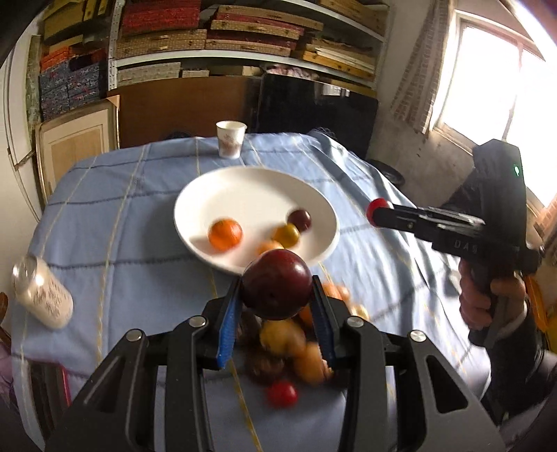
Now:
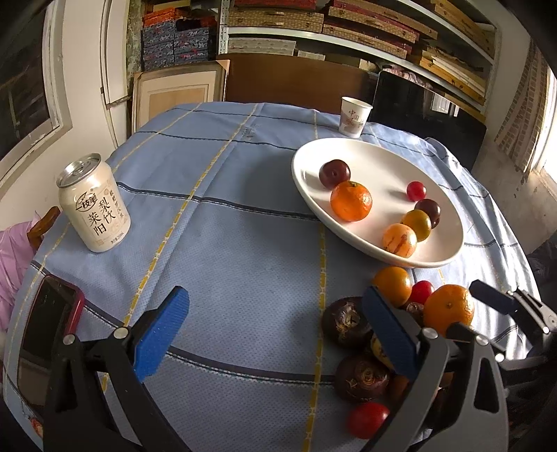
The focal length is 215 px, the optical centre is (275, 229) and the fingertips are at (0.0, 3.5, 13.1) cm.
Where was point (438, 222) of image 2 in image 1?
[309, 224]
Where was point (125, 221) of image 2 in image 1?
[68, 298]
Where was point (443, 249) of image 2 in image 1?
[318, 245]
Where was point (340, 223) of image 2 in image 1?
[220, 254]
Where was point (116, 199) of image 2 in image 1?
[57, 284]
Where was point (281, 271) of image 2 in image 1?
[186, 306]
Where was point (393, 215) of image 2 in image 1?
[267, 231]
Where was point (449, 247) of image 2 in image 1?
[322, 242]
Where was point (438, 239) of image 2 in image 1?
[315, 237]
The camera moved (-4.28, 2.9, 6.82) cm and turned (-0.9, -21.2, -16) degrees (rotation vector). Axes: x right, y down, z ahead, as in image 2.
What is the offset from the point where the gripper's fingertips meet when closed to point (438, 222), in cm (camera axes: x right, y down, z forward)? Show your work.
Same point in image 1: (309, 224)
Lens distortion: too large to triangulate
Estimated depth ≈ 22.1 cm
Right of the camera ≈ 21.2 cm
Down from the camera ≈ -0.9 cm
From the fingertips = (right, down, depth) - fingertips = (21.2, -0.9, 22.1) - (0.0, 3.5, 13.1) = (21.2, -4.4, 9.0) cm
Between the fingers? no
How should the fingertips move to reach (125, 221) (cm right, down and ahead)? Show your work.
Same point in image 1: (68, 298)
Lens distortion: too large to triangulate
Estimated depth ≈ 19.2 cm
Right of the camera ≈ -16.3 cm
Down from the camera ≈ -0.8 cm
From the fingertips = (right, down, depth) - fingertips = (-16.3, -0.8, 19.2) - (0.0, 3.5, 13.1) = (-16.3, -4.3, 6.1) cm
Between the fingers? no
